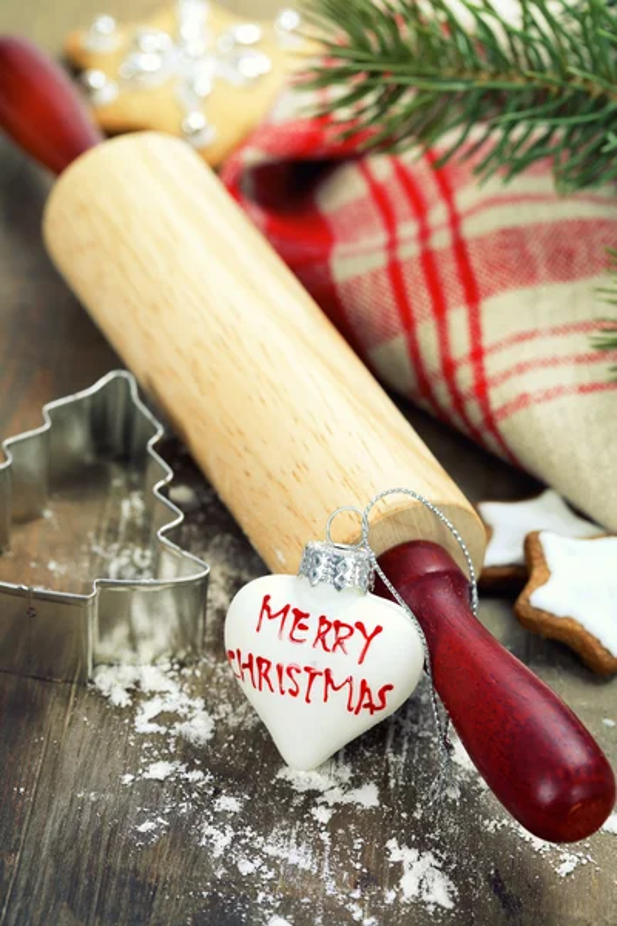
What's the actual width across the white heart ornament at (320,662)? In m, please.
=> 0.045 meters or so.
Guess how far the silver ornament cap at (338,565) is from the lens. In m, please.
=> That's 0.420 meters.
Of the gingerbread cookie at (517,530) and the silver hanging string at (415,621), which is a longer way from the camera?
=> That would be the gingerbread cookie.
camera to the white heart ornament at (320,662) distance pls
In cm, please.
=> Around 41.9 centimeters.
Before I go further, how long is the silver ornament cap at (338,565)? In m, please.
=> Best guess, 0.017 meters.
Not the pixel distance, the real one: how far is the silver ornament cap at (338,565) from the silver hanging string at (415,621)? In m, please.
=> Around 0.022 meters, point to point.
